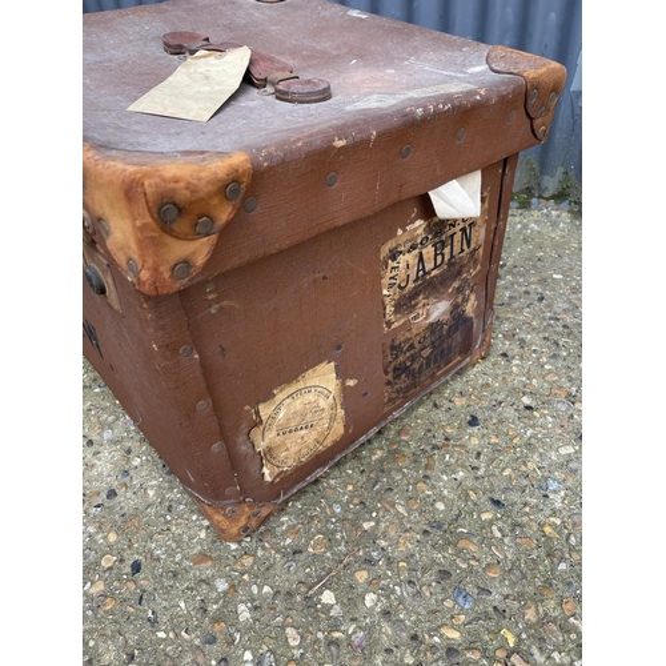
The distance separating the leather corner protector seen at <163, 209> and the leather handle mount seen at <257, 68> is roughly 0.297 m.
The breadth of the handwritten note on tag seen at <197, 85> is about 0.060 m.
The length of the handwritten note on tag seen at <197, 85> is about 0.134 m.
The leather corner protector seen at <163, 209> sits 0.709 m from the camera.
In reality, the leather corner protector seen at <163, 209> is 0.113 m wide.
